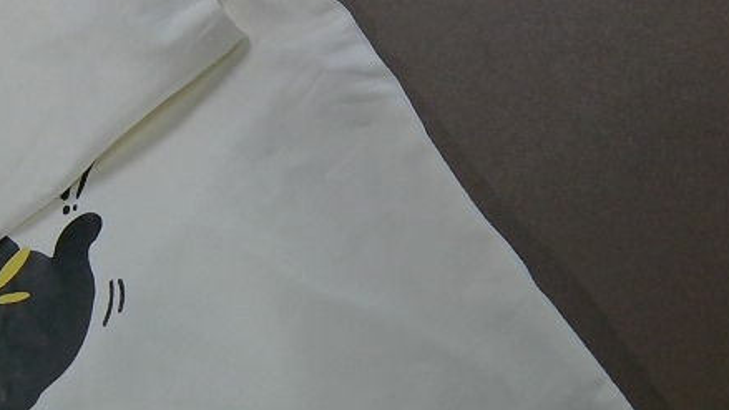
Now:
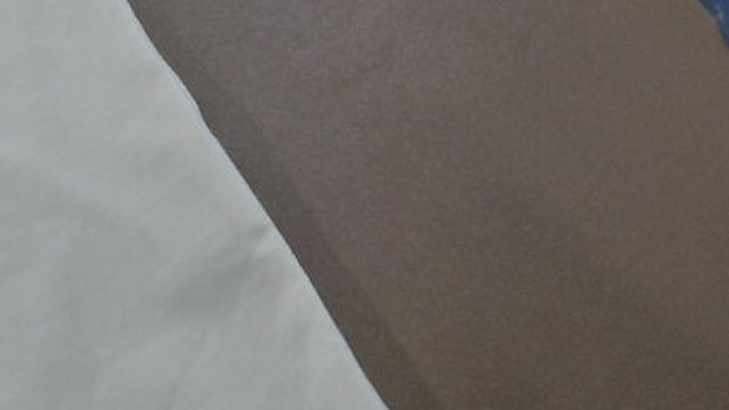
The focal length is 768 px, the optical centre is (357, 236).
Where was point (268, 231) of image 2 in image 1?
[604, 383]
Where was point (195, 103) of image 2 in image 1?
[524, 265]
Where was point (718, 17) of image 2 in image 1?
out of view
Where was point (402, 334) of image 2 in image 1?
out of view
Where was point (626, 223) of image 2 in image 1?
out of view
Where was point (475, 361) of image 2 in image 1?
out of view
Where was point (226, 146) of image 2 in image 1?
[554, 301]
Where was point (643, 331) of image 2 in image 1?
out of view
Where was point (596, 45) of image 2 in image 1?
out of view
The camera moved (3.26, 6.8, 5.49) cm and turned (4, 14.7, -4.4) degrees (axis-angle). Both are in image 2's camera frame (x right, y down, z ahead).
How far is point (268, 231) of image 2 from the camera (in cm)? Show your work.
Same point in image 1: (604, 383)
Lens distortion: small
Corrected for the turn = (604, 383) rotated by (-4, -14.7, 4.4) degrees = (388, 442)
Shift in y = 442 − 231 = 211 px
Pixels from centre = 442 − 236 = 206 px
Depth = (focal length × move down − pixels from centre × move ahead) ÷ shift = (768 × 6.8 − 206 × 5.49) ÷ 211 = (5222.4 − 1130.94) ÷ 211 = 4091.46 ÷ 211 = 19.4 cm
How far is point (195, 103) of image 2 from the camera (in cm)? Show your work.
Same point in image 1: (524, 265)
Lens distortion: small
Corrected for the turn = (524, 265) rotated by (-4, -14.7, 4.4) degrees = (320, 323)
Shift in y = 323 − 103 = 220 px
Pixels from centre = 323 − 236 = 87 px
Depth = (focal length × move down − pixels from centre × move ahead) ÷ shift = (768 × 6.8 − 87 × 5.49) ÷ 220 = (5222.4 − 477.63) ÷ 220 = 4744.77 ÷ 220 = 21.6 cm
